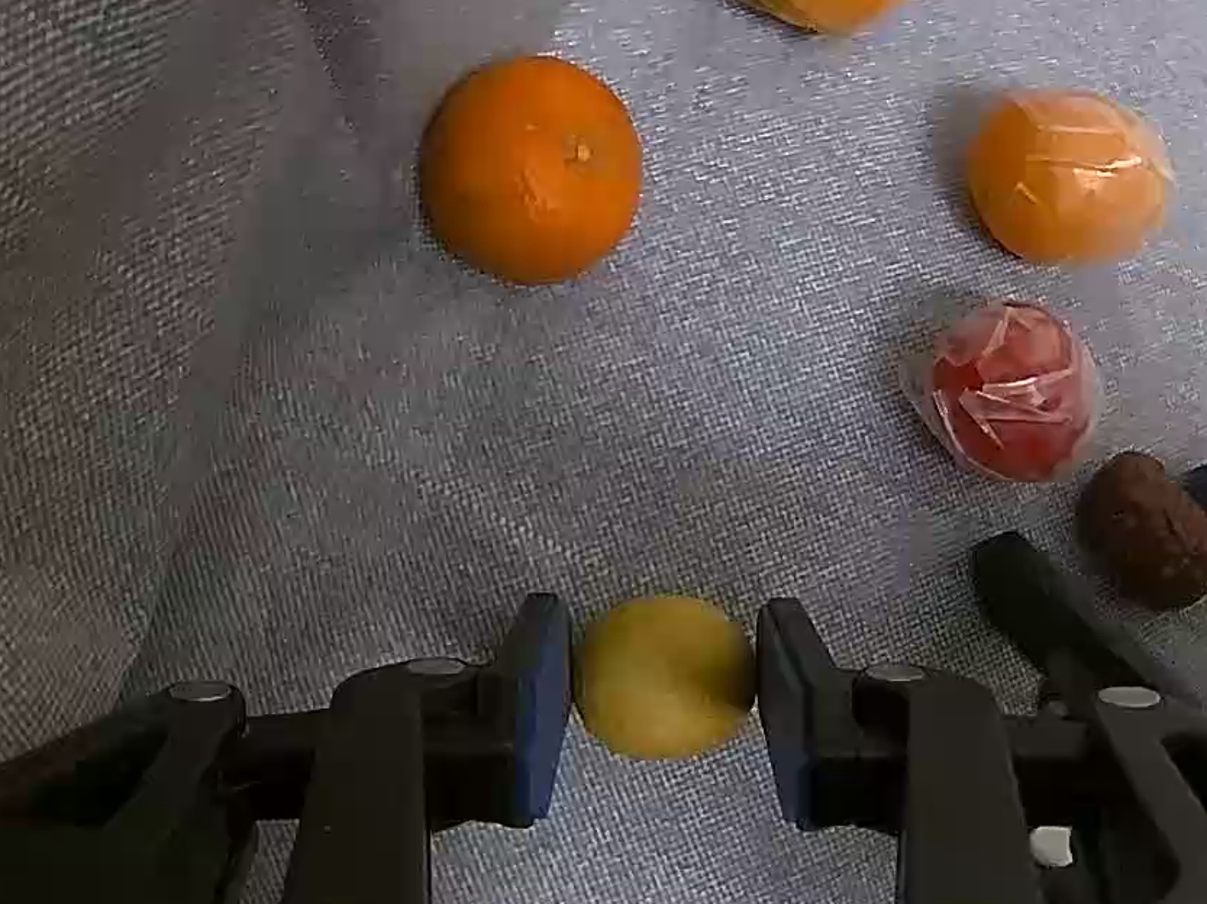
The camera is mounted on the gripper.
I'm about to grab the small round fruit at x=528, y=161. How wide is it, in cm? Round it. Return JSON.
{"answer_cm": 4}
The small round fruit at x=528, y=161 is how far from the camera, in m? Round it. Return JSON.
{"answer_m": 0.17}
